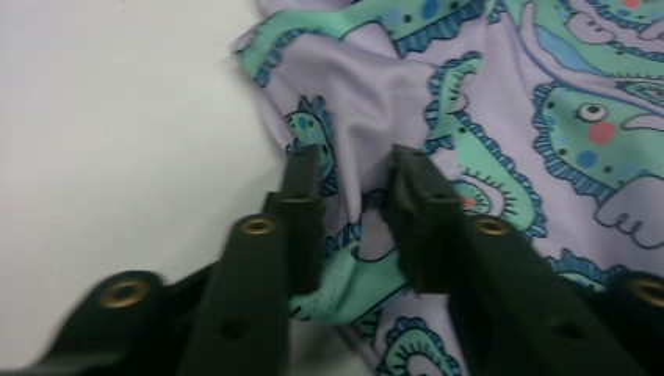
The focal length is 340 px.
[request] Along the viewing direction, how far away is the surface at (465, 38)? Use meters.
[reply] roughly 0.137 meters
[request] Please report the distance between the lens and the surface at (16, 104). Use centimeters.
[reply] roughly 11.8 centimeters
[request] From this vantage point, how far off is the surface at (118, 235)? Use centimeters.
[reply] roughly 10.2 centimeters
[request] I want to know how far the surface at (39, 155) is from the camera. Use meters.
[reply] roughly 0.110 meters
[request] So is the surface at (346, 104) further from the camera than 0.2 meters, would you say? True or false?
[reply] false
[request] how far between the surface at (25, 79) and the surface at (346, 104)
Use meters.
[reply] roughly 0.118 meters
